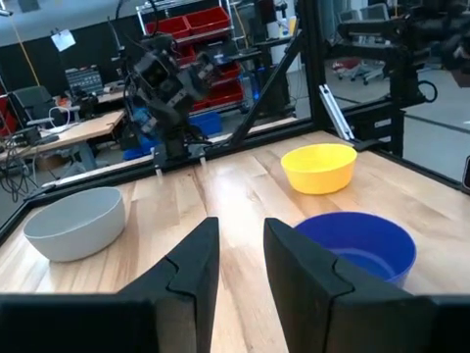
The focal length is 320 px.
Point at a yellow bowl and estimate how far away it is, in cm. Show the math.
Position in the image: (316, 176)
Endpoints: (284, 169), (352, 169)
Apparent size = 352 - 284 = 68 px
True size: about 10.4 cm
Depth = focal length * true size / apparent size = 320 * 10.4 / 68 = 48.9 cm
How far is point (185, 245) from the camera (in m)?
0.082
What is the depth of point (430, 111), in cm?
344.7
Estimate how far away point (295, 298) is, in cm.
7.7
